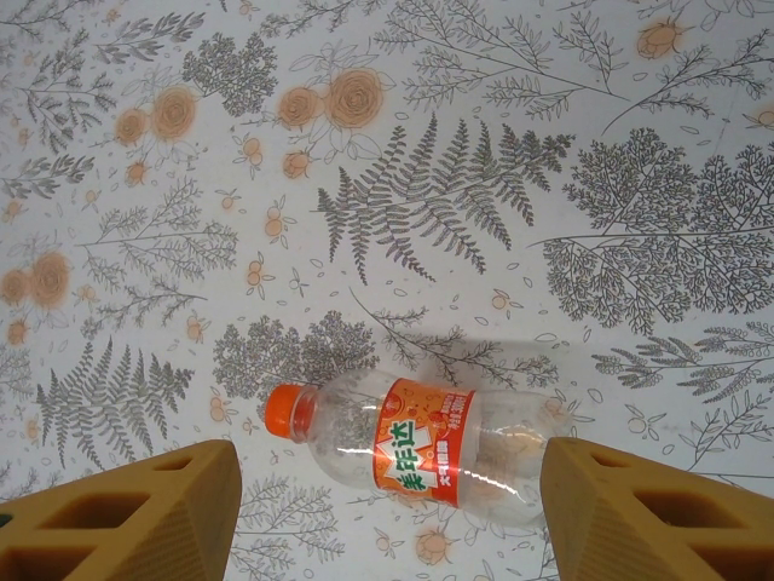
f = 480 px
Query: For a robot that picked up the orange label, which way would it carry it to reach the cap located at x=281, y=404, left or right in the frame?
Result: Left
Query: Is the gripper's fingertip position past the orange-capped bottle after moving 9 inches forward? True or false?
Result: True
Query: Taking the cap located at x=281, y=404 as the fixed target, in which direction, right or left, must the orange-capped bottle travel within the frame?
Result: Left
